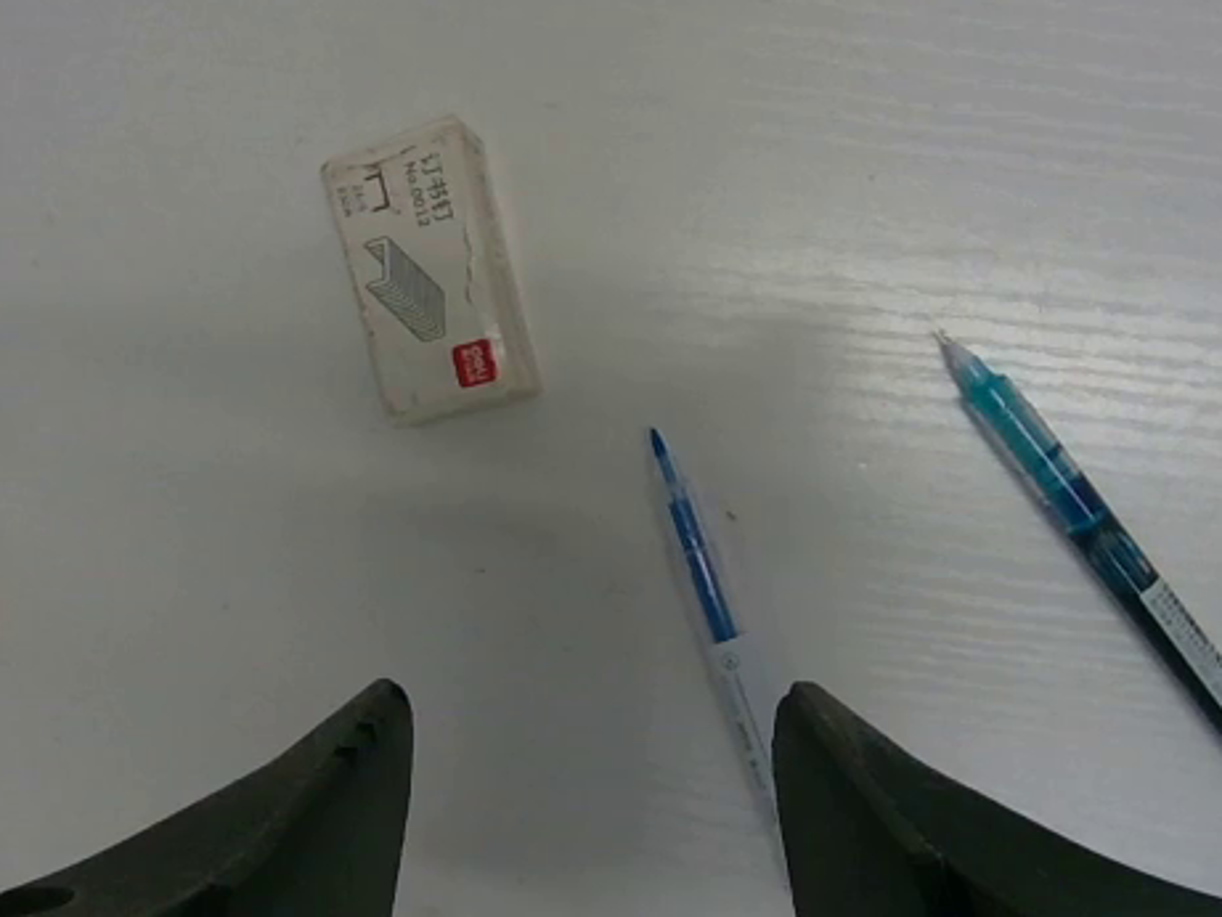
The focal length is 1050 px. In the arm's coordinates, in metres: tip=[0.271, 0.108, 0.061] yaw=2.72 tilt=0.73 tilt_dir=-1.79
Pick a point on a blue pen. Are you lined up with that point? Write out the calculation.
Blue pen: at (1024, 441)
Going straight down, the gripper lands at: (655, 605)
Error right in the picture ≈ 0.073 m
Error up in the picture ≈ 0.035 m
Picture right, in the arm's axes = (cos(yaw), sin(yaw)) = (cos(2.72), sin(2.72)) = (-0.912, 0.409)
Picture up, in the arm's axes = (-sin(yaw), cos(yaw)) = (-0.409, -0.912)
Move = error right · picture right + error up · picture up = 0.073 · (-0.912, 0.409) + 0.035 · (-0.409, -0.912) = (-0.081, -0.002) m
Target = tip + move = (0.271, 0.108) + (-0.081, -0.002) = (0.190, 0.106) m
Length of the move = √((-0.081)² + (-0.002)²) = 0.081 m
Lined up (within 0.02 m)? 0.081 ≥ 0.02, so no
